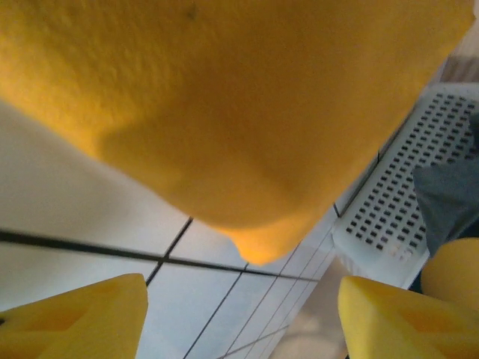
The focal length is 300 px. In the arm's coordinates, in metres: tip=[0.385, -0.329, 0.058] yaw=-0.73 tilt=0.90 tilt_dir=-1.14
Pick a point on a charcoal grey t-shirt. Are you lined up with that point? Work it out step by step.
Charcoal grey t-shirt: pixel (449, 197)
Spot straight below the gripper: (154, 216)
Gap right in the picture ≈ 0.255 m
Gap up in the picture ≈ -0.131 m, after correcting for the viewing angle (in raw pixels, the point is above the landing spot)
Picture right, in the arm's axes = (cos(yaw), sin(yaw)) = (cos(-0.73), sin(-0.73)) = (0.745, -0.667)
Picture up, in the arm's axes = (-sin(yaw), cos(yaw)) = (0.667, 0.745)
Move = gap right × picture right + gap up × picture up = 0.255 × (0.745, -0.667) + (-0.131) × (0.667, 0.745) = (0.103, -0.268) m
Target = tip + move = (0.385, -0.329) + (0.103, -0.268) = (0.488, -0.597) m
Length of the move = √(0.103² + (-0.268)²) = 0.287 m
Lined up (within 0.02 m)? 0.287 ≥ 0.02, so no
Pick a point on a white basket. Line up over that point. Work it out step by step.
White basket: pixel (389, 210)
Spot straight below the gripper: (154, 216)
Gap right in the picture ≈ 0.263 m
Gap up in the picture ≈ -0.192 m, after correcting for the viewing angle (in raw pixels, the point is above the landing spot)
Picture right, in the arm's axes = (cos(yaw), sin(yaw)) = (cos(-0.73), sin(-0.73)) = (0.745, -0.667)
Picture up, in the arm's axes = (-sin(yaw), cos(yaw)) = (0.667, 0.745)
Move = gap right × picture right + gap up × picture up = 0.263 × (0.745, -0.667) + (-0.192) × (0.667, 0.745) = (0.068, -0.318) m
Target = tip + move = (0.385, -0.329) + (0.068, -0.318) = (0.453, -0.647) m
Length of the move = √(0.068² + (-0.318)²) = 0.325 m
Lined up to begin with (within 0.02 m)? 0.325 ≥ 0.02, so no
